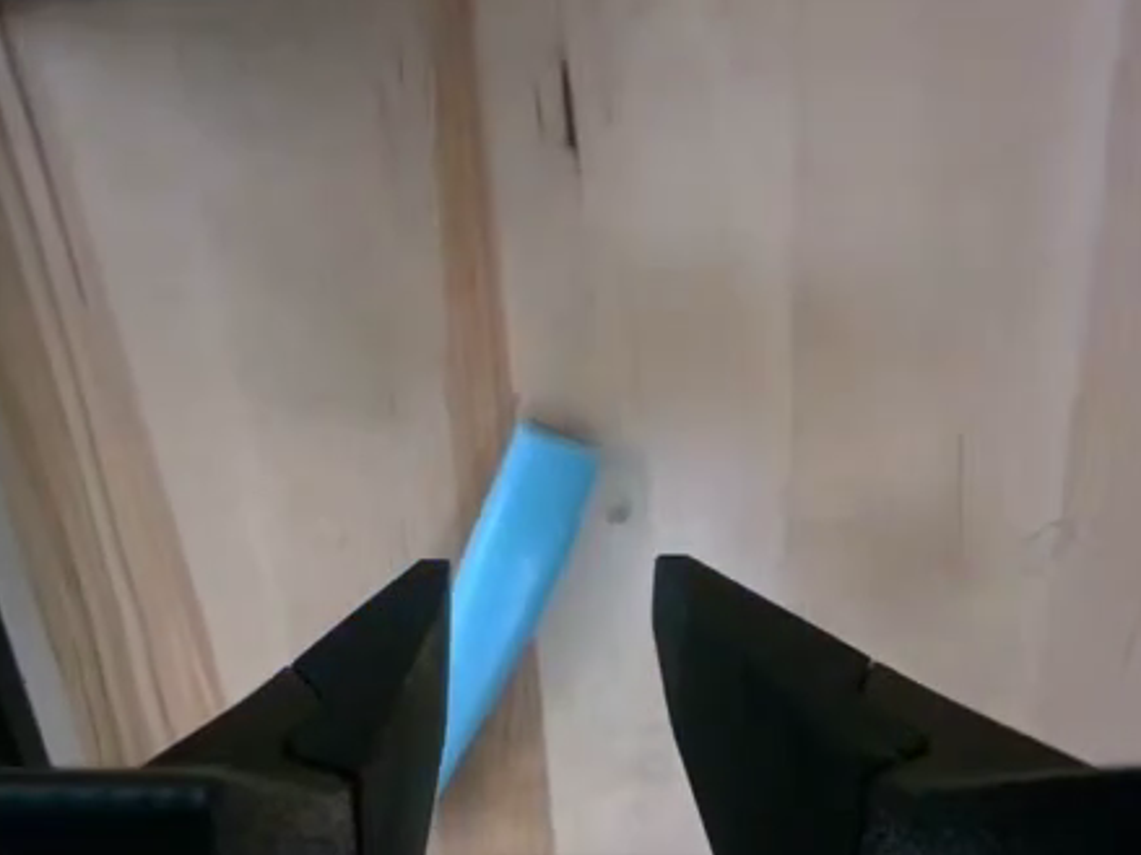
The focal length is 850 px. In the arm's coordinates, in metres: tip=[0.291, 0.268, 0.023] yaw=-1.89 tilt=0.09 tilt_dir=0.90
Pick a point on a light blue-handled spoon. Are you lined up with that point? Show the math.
Light blue-handled spoon: at (521, 539)
Where the gripper would land: (565, 527)
Error right in the image: about -0.007 m
Error up in the image: about -0.001 m
Image right, in the arm's axes = (cos(yaw), sin(yaw)) = (cos(-1.89), sin(-1.89)) = (-0.314, -0.949)
Image up, in the arm's axes = (-sin(yaw), cos(yaw)) = (0.949, -0.314)
Move = error right * image right + error up * image up = -0.007 * (-0.314, -0.949) + (-0.001) * (0.949, -0.314) = (0.001, 0.007) m
Goal = tip + move = (0.291, 0.268) + (0.001, 0.007) = (0.292, 0.275) m
Distance to move = sqrt(0.001^2 + 0.007^2) = 0.007 m
Lined up (within 0.02 m)? 0.007 < 0.02, so yes
